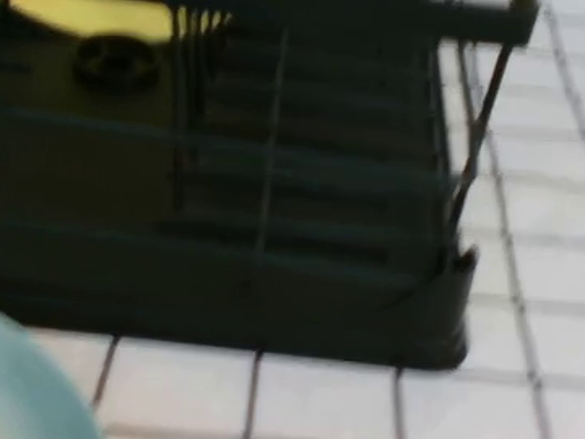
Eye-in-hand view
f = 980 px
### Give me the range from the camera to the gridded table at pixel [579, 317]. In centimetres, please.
Depth: 37.5 centimetres.

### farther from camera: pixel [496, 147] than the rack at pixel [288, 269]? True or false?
true

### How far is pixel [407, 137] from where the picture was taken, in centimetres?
43.3 centimetres or so.

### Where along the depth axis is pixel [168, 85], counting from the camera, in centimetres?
Somewhere near 44.5 centimetres.

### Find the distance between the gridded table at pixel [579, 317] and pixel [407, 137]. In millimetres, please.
That's roughly 111 millimetres.

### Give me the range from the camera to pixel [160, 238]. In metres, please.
Close to 0.351 metres.

